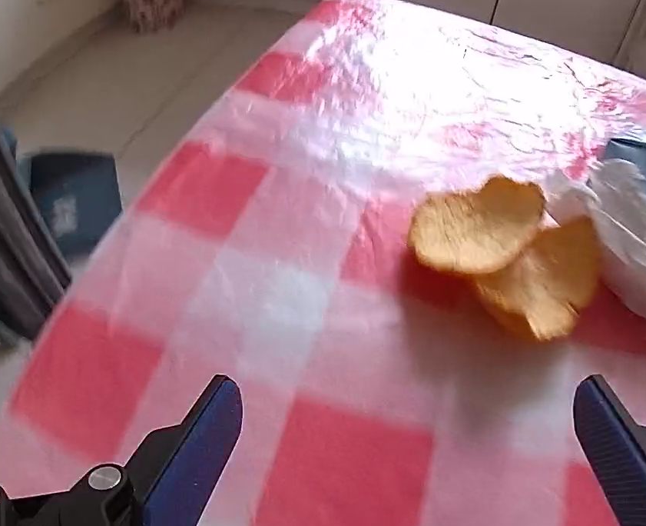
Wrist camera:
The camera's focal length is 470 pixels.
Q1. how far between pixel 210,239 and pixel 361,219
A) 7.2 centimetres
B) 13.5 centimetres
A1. A)

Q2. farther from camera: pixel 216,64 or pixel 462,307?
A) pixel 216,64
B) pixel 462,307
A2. A)

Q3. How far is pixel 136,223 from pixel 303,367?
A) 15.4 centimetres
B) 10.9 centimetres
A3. B)

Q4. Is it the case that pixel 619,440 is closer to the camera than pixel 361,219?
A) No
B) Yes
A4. B)

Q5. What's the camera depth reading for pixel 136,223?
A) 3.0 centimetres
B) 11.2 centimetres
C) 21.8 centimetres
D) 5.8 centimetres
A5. C)

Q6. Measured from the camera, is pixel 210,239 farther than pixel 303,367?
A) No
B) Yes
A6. B)

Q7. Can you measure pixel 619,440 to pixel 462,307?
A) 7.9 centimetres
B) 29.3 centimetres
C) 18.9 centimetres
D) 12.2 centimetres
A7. D)

